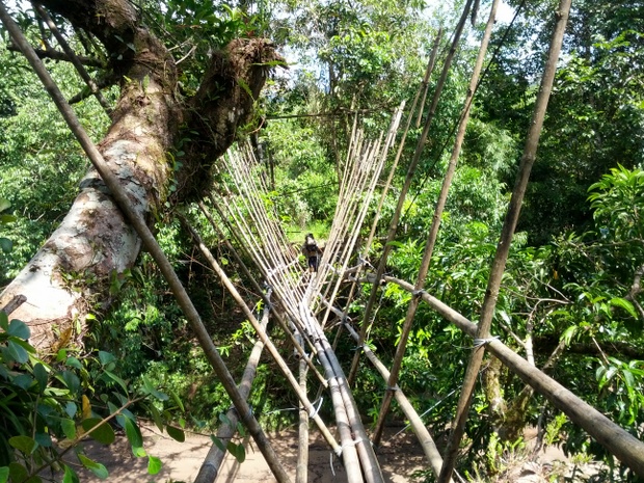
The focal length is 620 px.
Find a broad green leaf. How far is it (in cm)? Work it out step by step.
Pixel: (134, 436)
Edge pixels: (126, 417), (141, 456)
Size in the image = √((141 − 126)² + (456 − 417)²) = 42 px
Real size ≈ 10.8 cm
Distance = focal length × real size ÷ size in the image = 620 × 10.8 ÷ 42 = 159.4 cm
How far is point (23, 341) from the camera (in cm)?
157.0
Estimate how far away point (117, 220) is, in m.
2.190
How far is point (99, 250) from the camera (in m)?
2.110
